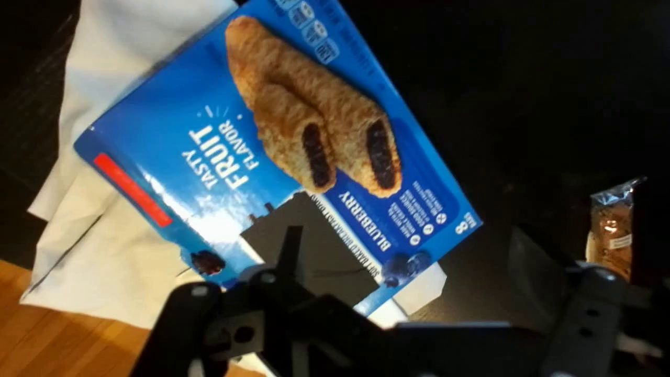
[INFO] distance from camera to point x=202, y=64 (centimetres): 20
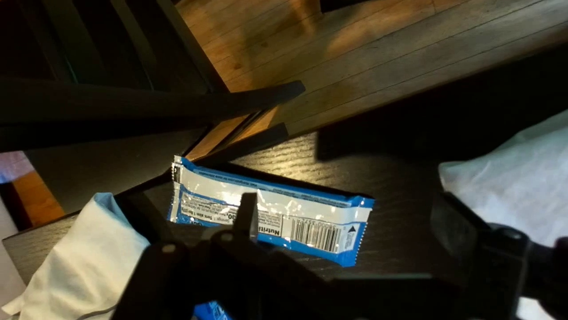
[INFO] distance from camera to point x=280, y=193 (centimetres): 21
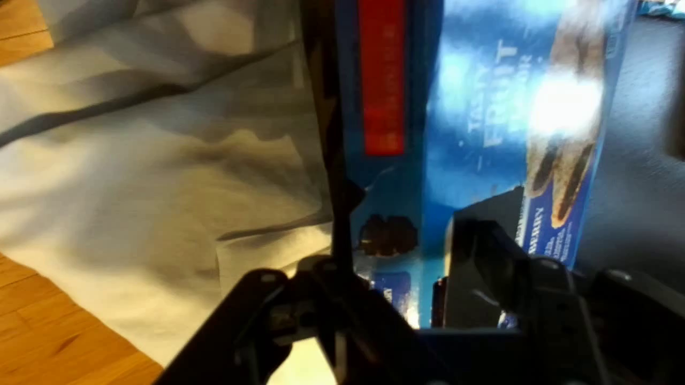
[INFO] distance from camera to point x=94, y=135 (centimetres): 12
